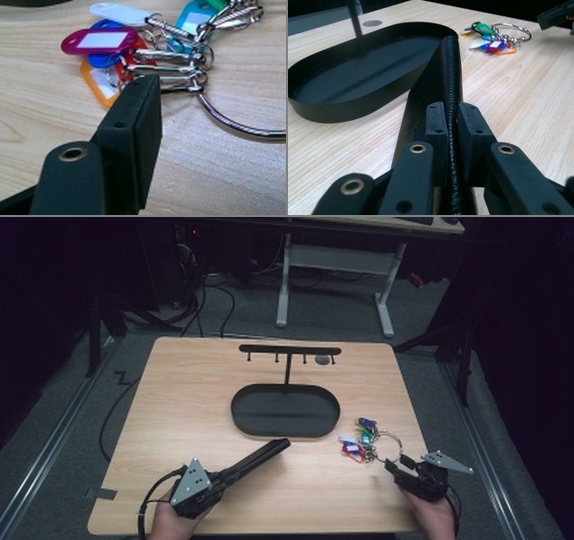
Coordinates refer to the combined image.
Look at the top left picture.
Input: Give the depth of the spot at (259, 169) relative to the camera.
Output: The camera sees the spot at (259, 169) at a depth of 12.2 centimetres.
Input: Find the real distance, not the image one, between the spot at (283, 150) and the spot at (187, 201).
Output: The Euclidean distance from the spot at (283, 150) to the spot at (187, 201) measures 4.4 centimetres.
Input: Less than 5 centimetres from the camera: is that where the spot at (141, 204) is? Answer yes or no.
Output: No
